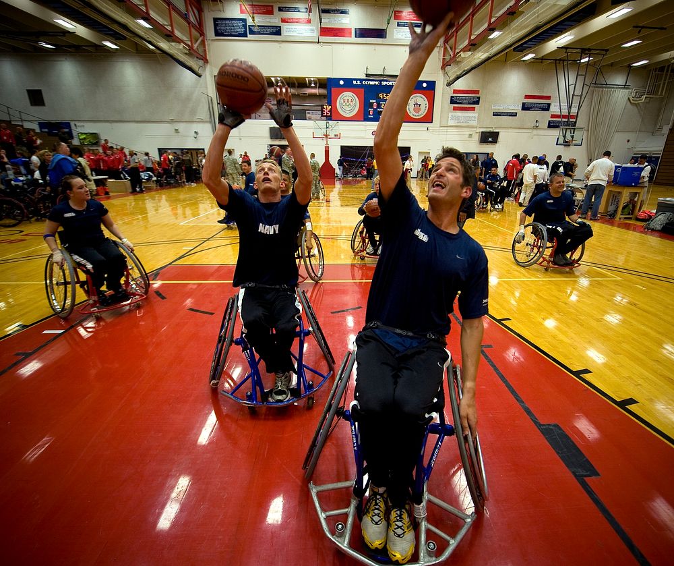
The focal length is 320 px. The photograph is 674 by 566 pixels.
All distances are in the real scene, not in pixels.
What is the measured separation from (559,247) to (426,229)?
203 inches

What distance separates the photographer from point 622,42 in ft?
50.5

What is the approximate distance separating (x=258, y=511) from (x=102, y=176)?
18124 mm

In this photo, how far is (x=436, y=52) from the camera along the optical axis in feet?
61.3

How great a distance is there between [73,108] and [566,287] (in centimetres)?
2685

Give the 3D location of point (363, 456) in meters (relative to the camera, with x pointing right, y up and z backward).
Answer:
(0.13, -0.85, -1.56)

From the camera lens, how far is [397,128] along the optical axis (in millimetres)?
1362

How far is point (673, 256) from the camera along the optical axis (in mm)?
6293

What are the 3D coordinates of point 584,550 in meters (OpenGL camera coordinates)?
(1.19, -1.29, -1.54)

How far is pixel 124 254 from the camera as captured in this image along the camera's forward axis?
3.89 meters

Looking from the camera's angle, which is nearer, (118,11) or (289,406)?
(289,406)

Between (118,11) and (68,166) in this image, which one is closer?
(68,166)

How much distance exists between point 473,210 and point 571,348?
1.85m

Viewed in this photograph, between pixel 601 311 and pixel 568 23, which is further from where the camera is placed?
pixel 568 23

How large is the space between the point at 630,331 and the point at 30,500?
5.31 meters

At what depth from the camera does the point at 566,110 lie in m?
19.9

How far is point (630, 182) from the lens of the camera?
30.8 ft

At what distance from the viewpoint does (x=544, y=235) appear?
5086 mm

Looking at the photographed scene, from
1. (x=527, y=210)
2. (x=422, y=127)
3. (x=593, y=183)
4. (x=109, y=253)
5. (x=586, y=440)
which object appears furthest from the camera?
(x=422, y=127)

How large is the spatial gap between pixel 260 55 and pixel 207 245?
57.5 ft

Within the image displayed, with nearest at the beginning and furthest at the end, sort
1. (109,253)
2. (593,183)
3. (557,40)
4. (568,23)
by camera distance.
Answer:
(109,253) → (593,183) → (568,23) → (557,40)

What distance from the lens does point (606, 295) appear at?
14.8 ft

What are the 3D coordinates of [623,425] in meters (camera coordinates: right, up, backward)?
(2.05, -1.02, -2.28)
